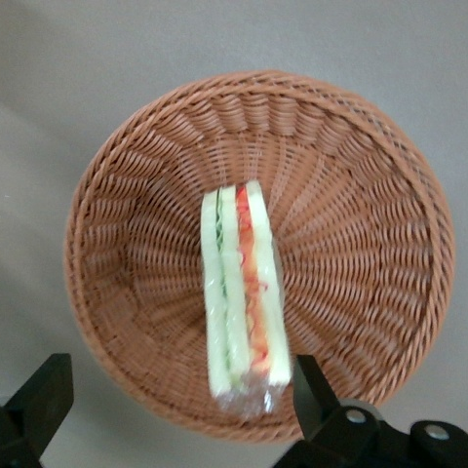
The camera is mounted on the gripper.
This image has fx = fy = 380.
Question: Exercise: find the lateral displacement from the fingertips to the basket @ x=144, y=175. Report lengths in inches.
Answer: left 1.7 in

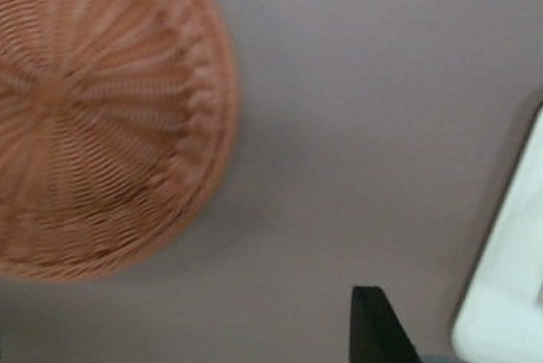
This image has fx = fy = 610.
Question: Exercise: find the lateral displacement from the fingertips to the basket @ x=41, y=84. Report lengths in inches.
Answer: left 5.4 in

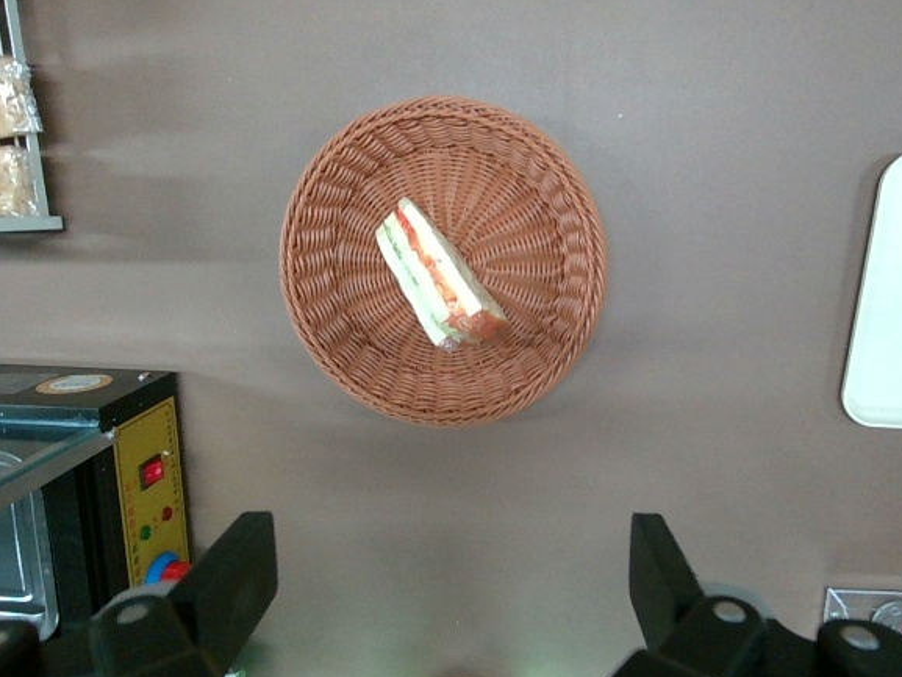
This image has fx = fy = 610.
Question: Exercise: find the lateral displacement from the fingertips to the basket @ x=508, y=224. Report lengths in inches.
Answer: right 0.8 in

